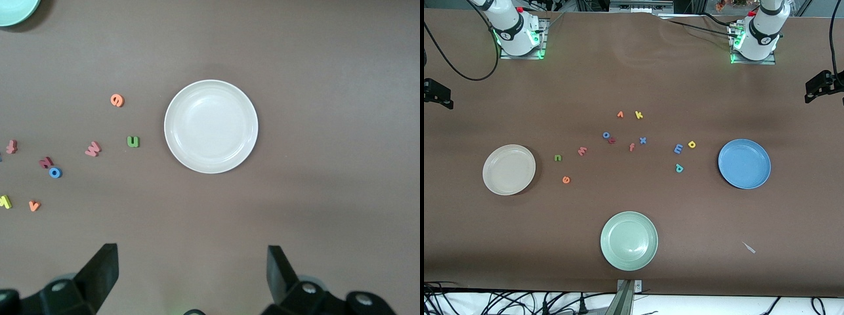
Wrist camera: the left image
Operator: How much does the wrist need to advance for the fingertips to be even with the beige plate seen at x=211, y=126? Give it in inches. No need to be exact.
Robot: 16 in
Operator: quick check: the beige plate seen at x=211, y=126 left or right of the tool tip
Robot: right
